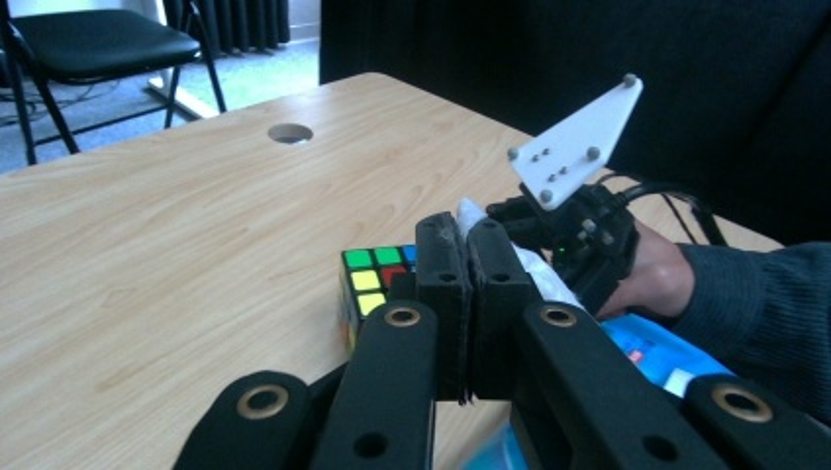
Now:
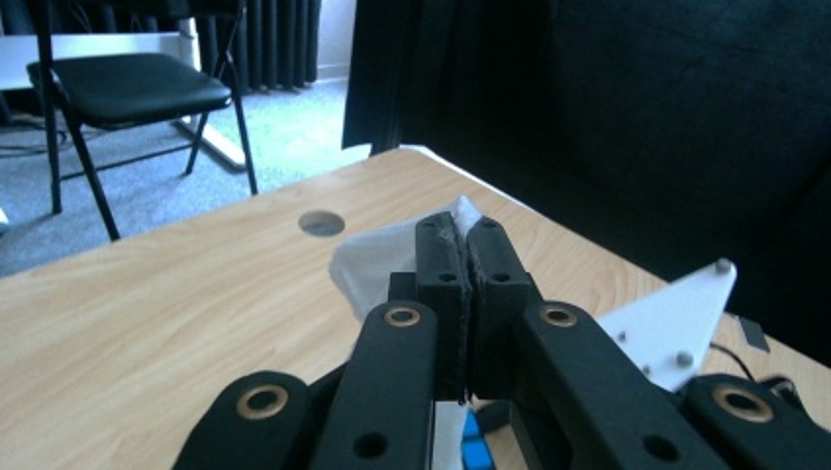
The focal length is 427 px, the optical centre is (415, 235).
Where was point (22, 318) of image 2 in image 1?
[6, 208]
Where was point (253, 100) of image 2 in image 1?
[226, 63]
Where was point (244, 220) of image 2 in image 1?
[213, 132]
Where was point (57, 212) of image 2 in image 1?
hidden
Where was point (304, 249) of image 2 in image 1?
[273, 154]
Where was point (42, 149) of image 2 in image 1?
[13, 120]
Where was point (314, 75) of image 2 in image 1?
[287, 35]
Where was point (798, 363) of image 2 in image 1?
[738, 232]
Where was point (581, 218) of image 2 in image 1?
hidden
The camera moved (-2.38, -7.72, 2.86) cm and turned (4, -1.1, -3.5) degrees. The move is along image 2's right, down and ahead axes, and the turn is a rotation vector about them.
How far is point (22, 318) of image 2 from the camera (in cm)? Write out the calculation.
Same point in image 1: (6, 208)
Lens distortion: small
Without the rotation = (6, 208) rotated by (-4, 1.1, 3.5) degrees = (24, 214)
Shift in y = 214 - 318 = -104 px
Pixels from centre = 214 - 235 = -21 px
Depth = (focal length * move down - pixels from centre * move ahead) / shift = (427 * (-7.72) - (-21) * 2.86) / (-104) = (-3296.44 - (-60.06)) / (-104) = -3236.38 / (-104) = 31.1 cm
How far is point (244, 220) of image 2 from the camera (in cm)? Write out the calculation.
Same point in image 1: (213, 132)
Lens distortion: small
Without the rotation = (213, 132) rotated by (-4, 1.1, 3.5) degrees = (231, 152)
Shift in y = 152 - 220 = -68 px
Pixels from centre = 152 - 235 = -83 px
Depth = (focal length * move down - pixels from centre * move ahead) / shift = (427 * (-7.72) - (-83) * 2.86) / (-68) = (-3296.44 - (-237.38)) / (-68) = -3059.06 / (-68) = 45.0 cm
